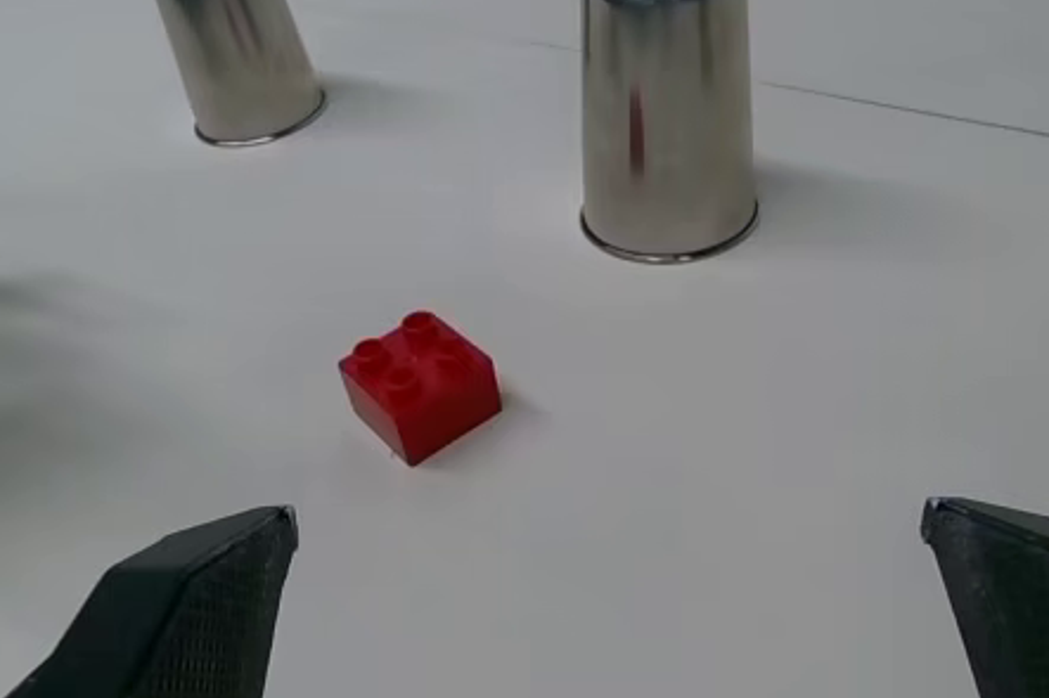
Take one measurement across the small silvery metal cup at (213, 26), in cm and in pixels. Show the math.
True size ≈ 4.5 cm
Edge pixels: (171, 40), (284, 4)
Apparent size = sqrt((284 - 171)^2 + (40 - 4)^2) = 119 px
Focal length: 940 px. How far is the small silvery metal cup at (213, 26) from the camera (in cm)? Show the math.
Depth = focal length * true size / apparent size = 940 * 4.5 / 119 = 35.5 cm
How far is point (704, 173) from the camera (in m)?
0.265
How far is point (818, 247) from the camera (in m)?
0.271
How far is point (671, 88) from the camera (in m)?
0.247
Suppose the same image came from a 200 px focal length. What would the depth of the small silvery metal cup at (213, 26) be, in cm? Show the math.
Depth = focal length * true size / apparent size = 200 * 4.5 / 119 = 7.6 cm
